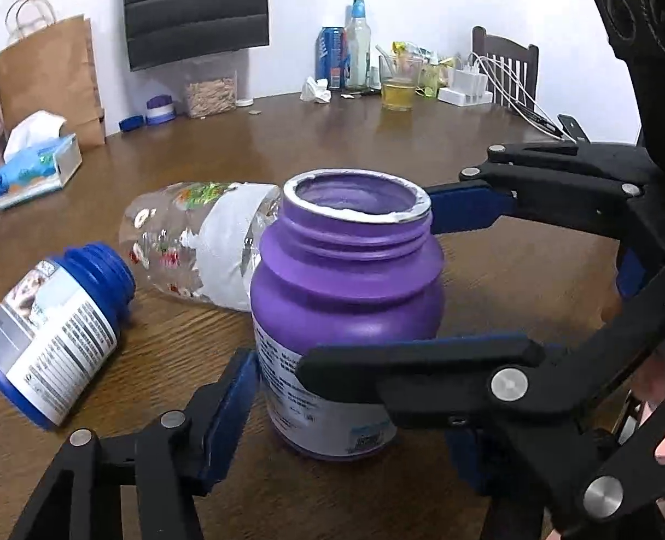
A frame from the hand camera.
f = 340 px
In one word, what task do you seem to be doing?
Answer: Grasping
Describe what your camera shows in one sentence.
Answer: Black gripper fingers with blue pads surround an open purple jar on a brown wooden table, with a blue container and a clear bottle lying on their sides nearby and assorted household items further back.
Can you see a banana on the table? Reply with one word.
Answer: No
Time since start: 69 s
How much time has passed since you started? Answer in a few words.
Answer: 69 seconds
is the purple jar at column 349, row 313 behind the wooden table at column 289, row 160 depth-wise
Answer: No.
